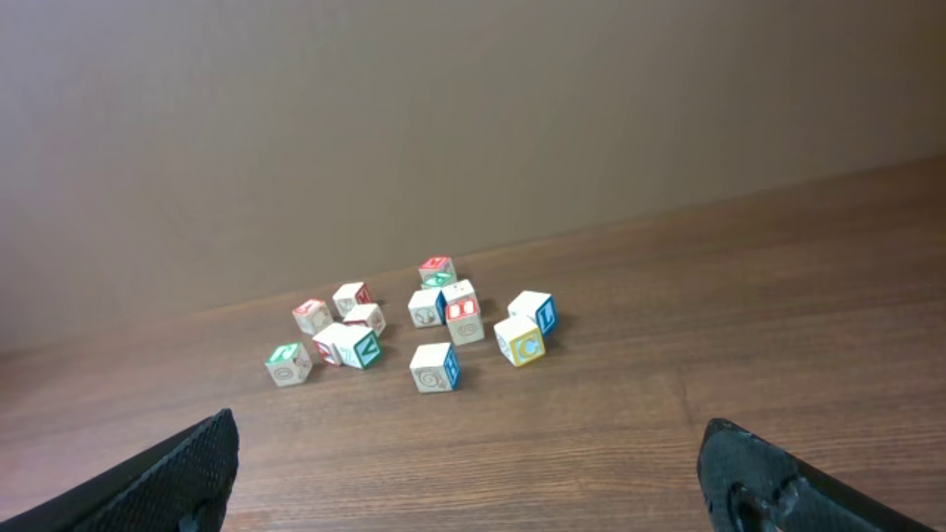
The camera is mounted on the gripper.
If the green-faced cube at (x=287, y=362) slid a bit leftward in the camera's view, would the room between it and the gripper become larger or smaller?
Larger.

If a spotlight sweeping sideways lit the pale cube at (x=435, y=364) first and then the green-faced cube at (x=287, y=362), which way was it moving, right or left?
Left.

